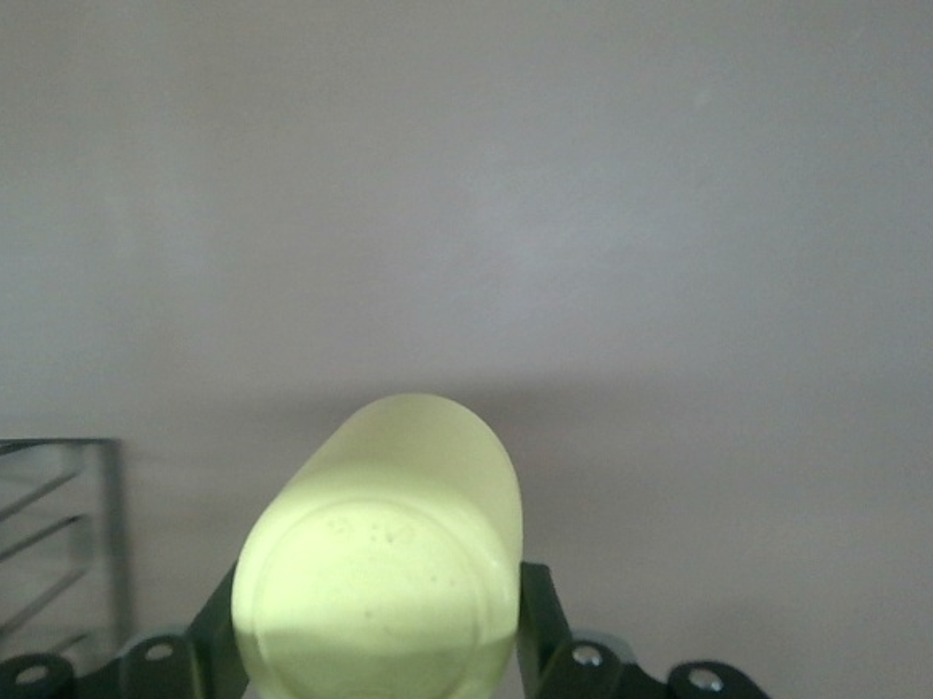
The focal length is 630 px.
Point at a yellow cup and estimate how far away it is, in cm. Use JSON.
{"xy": [376, 586], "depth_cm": 11.9}
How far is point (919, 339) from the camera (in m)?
0.38
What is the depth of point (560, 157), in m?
0.39
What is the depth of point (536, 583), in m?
0.14
